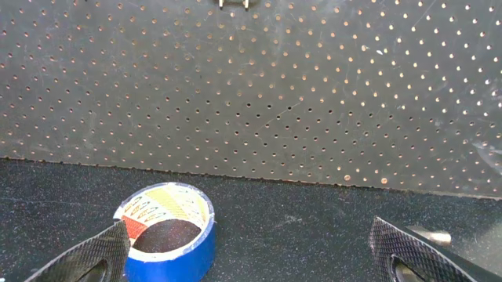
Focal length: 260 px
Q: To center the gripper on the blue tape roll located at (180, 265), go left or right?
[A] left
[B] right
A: [A]
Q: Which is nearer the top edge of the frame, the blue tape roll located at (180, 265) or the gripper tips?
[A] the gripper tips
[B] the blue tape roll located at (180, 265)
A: [A]
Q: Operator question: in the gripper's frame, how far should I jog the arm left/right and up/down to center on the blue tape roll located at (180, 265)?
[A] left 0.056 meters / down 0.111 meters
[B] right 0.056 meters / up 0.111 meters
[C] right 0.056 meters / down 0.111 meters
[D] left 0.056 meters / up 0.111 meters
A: [A]
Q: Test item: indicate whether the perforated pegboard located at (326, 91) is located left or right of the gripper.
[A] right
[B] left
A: [A]
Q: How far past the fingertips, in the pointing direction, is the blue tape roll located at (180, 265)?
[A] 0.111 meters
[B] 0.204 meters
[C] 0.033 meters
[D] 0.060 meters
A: [D]
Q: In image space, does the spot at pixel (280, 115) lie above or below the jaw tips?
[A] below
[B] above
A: [B]
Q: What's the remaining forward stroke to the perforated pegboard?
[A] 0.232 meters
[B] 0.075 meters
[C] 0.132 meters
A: [A]
